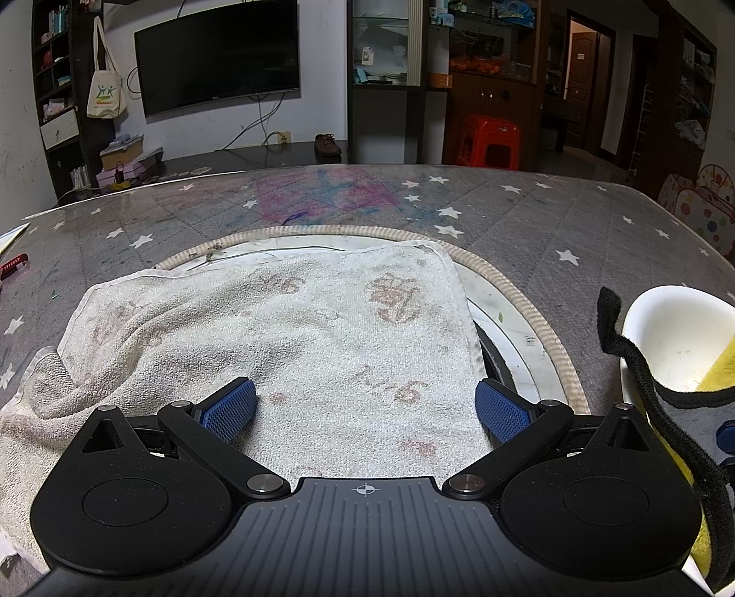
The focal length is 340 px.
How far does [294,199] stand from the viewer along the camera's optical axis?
1.127ft

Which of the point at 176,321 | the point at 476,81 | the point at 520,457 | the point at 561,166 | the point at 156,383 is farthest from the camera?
the point at 561,166

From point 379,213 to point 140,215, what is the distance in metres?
0.283

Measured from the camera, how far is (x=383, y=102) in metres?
1.806

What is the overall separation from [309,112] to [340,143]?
1.223 ft

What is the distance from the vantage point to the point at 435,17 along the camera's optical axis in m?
1.412

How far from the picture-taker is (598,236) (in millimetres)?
303

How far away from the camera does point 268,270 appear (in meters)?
0.237

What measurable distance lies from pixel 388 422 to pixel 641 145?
14.885 feet

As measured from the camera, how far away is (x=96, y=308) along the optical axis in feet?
0.656

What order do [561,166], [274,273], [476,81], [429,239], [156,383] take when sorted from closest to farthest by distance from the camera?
[156,383], [274,273], [429,239], [476,81], [561,166]

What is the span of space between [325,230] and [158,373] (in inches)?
7.25

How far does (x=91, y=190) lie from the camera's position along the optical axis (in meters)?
1.610

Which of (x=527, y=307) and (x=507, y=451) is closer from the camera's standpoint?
(x=507, y=451)

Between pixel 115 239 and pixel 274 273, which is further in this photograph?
pixel 115 239

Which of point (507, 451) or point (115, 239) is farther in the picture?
point (115, 239)

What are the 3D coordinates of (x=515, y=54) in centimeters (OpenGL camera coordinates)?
(109.9, 182.5, -187.6)

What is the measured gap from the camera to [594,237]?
0.301 m

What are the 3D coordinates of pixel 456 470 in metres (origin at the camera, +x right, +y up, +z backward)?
(0.039, -0.073, -0.133)

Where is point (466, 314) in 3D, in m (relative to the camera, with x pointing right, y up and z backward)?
(0.063, -0.008, -0.208)

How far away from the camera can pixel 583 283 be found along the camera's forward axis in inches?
9.31

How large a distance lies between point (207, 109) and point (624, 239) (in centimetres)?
233.8

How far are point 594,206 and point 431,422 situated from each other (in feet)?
1.324
